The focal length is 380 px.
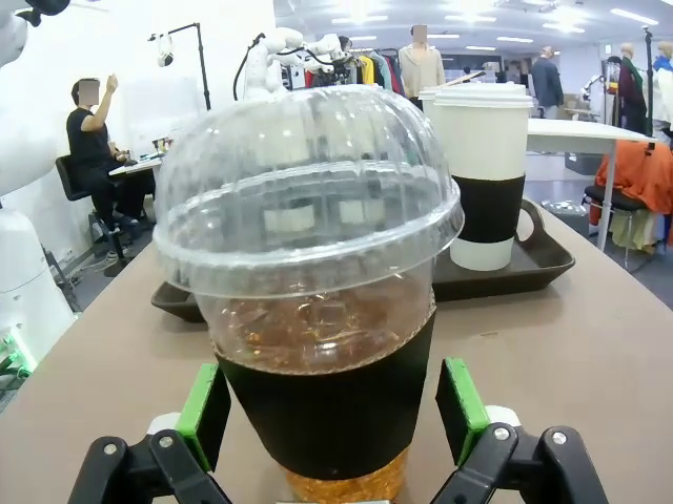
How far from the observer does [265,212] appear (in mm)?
81

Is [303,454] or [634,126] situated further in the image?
[634,126]

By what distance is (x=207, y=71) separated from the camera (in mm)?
2164

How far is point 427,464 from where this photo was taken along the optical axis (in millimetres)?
177

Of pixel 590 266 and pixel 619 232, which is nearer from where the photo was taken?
pixel 590 266

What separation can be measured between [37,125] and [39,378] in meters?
0.398

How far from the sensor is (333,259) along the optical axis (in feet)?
0.251

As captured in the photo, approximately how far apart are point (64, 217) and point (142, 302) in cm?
326.5

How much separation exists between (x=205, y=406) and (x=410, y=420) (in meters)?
0.068

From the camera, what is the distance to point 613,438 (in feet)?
0.525

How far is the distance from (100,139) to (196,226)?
3062 mm

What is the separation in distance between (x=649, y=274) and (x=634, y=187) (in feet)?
1.879

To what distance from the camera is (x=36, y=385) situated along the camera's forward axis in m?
0.248

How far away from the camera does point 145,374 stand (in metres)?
0.264

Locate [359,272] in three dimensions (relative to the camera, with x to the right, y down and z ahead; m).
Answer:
(0.005, 0.002, 0.078)

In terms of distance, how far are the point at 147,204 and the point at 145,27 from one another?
200.6 cm

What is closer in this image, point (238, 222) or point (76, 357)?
point (238, 222)

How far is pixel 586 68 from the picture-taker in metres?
4.935

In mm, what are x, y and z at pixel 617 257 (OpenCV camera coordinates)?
(1870, -31, 2053)

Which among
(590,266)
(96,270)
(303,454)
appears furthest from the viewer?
(96,270)

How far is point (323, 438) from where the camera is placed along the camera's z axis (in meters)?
0.107

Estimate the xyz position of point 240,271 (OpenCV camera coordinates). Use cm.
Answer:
(-2.0, 0.2, 7.8)

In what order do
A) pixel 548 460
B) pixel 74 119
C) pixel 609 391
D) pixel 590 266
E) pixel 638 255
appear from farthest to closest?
pixel 74 119, pixel 638 255, pixel 590 266, pixel 609 391, pixel 548 460
